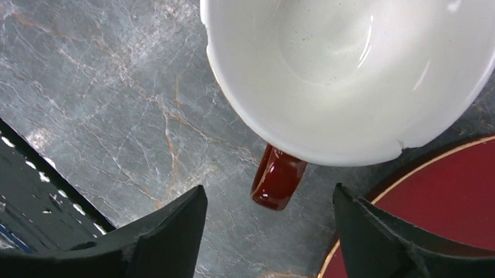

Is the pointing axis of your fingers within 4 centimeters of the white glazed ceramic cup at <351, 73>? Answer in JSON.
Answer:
{"result": false}
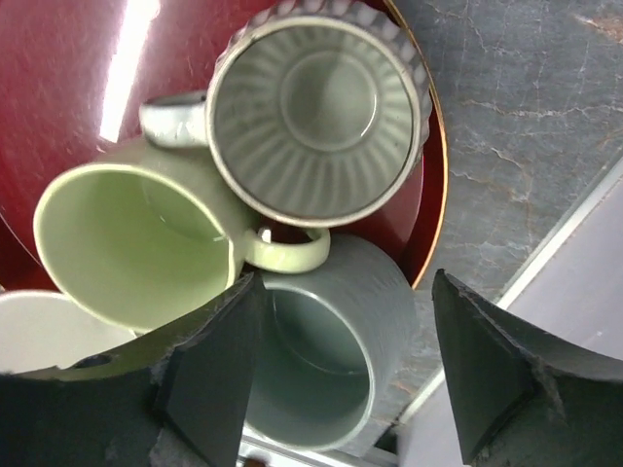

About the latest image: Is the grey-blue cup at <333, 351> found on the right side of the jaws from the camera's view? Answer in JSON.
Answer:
{"result": false}
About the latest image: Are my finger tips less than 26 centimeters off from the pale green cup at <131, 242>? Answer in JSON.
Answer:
{"result": true}
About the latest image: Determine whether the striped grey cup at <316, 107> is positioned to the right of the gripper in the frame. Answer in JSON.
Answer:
{"result": false}
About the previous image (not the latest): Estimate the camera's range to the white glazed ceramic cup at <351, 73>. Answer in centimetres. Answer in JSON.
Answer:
{"result_cm": 16.9}
